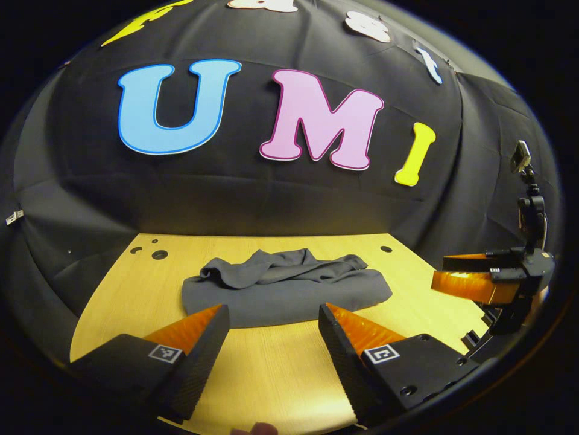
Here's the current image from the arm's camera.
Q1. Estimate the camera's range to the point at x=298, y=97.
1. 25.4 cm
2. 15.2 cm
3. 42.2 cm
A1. 3. 42.2 cm

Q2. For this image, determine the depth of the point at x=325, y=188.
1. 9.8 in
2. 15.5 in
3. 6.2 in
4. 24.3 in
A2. 4. 24.3 in

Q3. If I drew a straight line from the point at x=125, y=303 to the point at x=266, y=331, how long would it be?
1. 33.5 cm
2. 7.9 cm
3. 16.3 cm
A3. 1. 33.5 cm

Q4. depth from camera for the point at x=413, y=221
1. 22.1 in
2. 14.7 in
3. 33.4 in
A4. 3. 33.4 in

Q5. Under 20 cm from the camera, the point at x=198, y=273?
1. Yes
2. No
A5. 2. No

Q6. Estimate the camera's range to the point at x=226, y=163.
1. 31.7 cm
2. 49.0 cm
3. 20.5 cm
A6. 2. 49.0 cm

